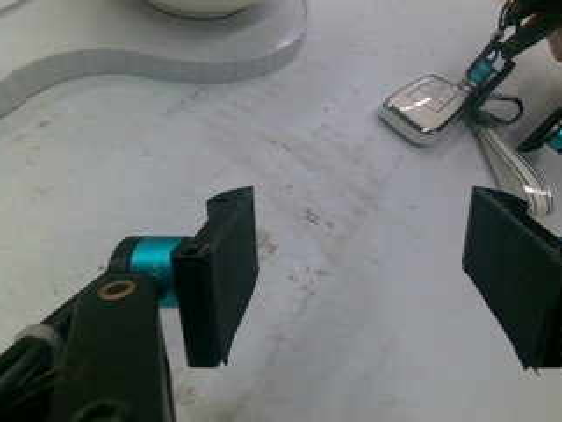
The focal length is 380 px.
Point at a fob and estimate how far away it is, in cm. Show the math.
Position in the image: (422, 108)
Endpoints: (405, 88), (446, 123)
Apparent size = √((446 - 405)² + (123 - 88)²) = 54 px
Real size ≈ 3.7 cm
Distance = focal length · real size / apparent size = 380 · 3.7 / 54 = 26.0 cm
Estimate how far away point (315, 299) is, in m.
0.172
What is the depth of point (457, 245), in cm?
21.2
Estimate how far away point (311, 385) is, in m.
0.152
